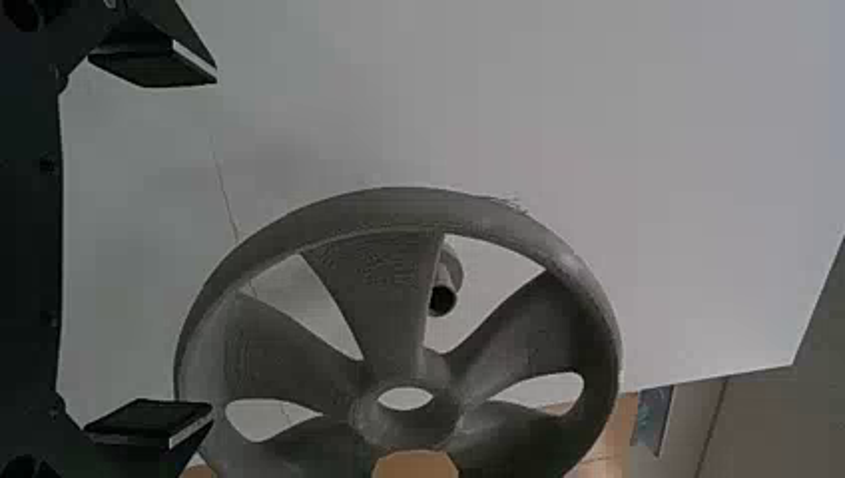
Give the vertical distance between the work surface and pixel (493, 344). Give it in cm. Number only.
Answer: 22.1
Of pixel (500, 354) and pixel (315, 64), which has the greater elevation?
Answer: pixel (500, 354)
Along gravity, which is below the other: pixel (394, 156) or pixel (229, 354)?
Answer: pixel (394, 156)
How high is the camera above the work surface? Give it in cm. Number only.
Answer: 44.0
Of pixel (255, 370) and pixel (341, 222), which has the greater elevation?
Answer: pixel (341, 222)
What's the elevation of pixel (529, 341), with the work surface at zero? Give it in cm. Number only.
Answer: 22.1
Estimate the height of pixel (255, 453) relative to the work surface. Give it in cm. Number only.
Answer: 19.6
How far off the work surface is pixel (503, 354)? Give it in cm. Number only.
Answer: 22.3
